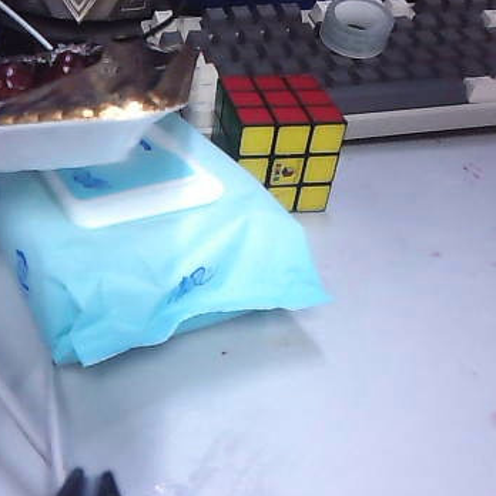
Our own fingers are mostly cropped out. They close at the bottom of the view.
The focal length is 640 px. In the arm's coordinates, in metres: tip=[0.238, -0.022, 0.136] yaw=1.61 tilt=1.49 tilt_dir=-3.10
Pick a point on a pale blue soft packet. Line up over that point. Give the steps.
Pale blue soft packet: pixel (111, 290)
Spot straight below the gripper: below the image
Error right in the image ~ -0.007 m
Error up in the image ~ 0.124 m
Image right, in the arm's axes = (cos(yaw), sin(yaw)) = (cos(1.61), sin(1.61)) = (-0.039, 0.999)
Image up, in the arm's axes = (-sin(yaw), cos(yaw)) = (-0.999, -0.039)
Move = error right * image right + error up * image up = -0.007 * (-0.039, 0.999) + 0.124 * (-0.999, -0.039) = (-0.124, -0.012) m
Goal = tip + move = (0.238, -0.022) + (-0.124, -0.012) = (0.114, -0.034) m
Length of the move = sqrt((-0.124)**2 + (-0.012)**2) = 0.125 m
Lined up before the move (within 0.02 m)? 0.125 >= 0.02, so no
